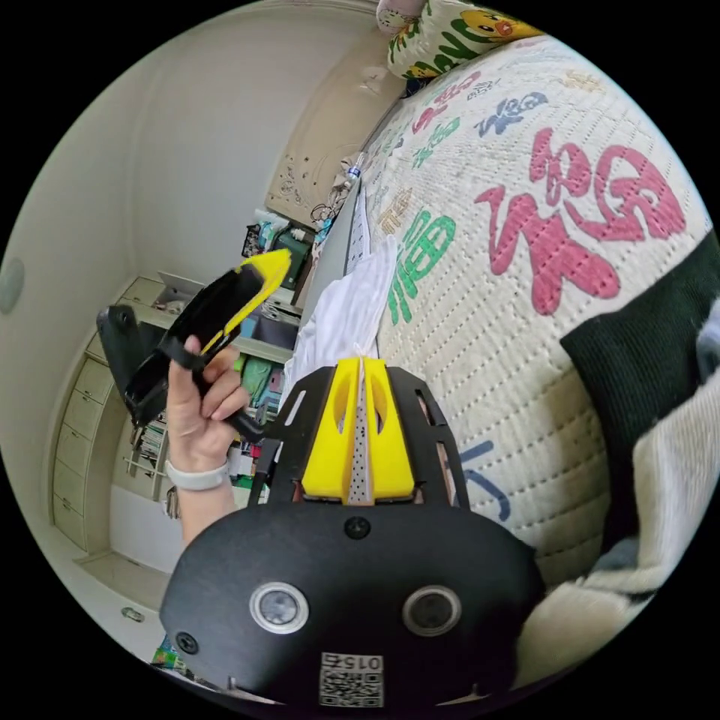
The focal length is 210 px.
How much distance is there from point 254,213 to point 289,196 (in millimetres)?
494

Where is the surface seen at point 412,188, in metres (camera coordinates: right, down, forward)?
(0.092, -0.302, 0.280)

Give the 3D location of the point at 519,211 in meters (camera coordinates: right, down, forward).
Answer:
(0.116, -0.111, 0.101)

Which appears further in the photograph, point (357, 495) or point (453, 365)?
point (357, 495)

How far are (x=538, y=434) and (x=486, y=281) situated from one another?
10.8cm

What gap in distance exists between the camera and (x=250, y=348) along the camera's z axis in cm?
293.0

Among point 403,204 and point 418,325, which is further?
point 403,204

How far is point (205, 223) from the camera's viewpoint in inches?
79.20

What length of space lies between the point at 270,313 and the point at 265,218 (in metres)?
1.205

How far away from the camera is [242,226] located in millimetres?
2152

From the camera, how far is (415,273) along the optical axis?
0.723 ft

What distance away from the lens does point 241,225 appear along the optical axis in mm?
2140

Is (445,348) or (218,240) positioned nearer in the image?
(445,348)

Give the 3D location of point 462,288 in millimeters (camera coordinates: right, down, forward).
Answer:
(84, -63, 152)

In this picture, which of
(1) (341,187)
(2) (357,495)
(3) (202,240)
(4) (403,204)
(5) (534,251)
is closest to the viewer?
(5) (534,251)

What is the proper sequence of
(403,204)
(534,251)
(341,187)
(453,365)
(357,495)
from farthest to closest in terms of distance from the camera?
1. (341,187)
2. (403,204)
3. (357,495)
4. (453,365)
5. (534,251)

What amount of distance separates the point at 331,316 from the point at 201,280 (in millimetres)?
3599

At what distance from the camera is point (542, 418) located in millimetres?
80

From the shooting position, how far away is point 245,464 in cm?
261.6

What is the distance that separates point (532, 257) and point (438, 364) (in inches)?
4.09

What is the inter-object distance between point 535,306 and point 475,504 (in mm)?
120

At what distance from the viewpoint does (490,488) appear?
9.5 centimetres

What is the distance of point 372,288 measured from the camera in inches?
12.30
